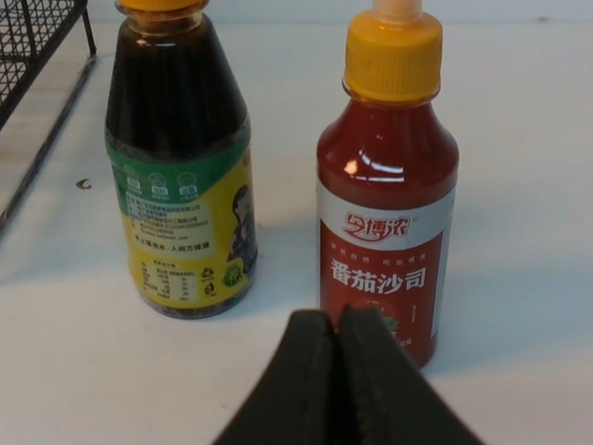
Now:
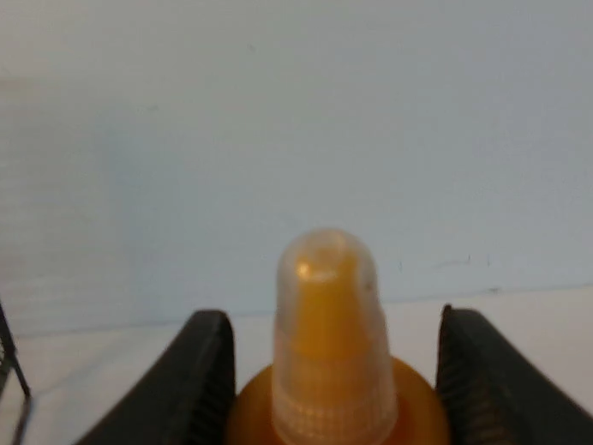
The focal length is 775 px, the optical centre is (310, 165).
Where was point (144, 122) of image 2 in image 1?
out of view
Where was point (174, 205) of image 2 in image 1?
out of view
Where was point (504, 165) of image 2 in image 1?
out of view
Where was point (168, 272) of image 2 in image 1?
out of view
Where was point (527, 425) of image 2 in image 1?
on the gripper
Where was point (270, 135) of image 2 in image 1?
out of view
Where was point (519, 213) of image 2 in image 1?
out of view
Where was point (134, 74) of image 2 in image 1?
out of view
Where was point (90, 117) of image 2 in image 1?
out of view
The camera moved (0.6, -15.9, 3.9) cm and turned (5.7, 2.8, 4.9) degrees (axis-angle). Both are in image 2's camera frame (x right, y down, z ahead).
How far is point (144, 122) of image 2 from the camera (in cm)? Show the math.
Same point in image 1: out of view, so can't triangulate
Depth by eye ≈ 48.1 cm
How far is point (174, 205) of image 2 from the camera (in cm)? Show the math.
Same point in image 1: out of view, so can't triangulate
Depth by eye ≈ 51.8 cm
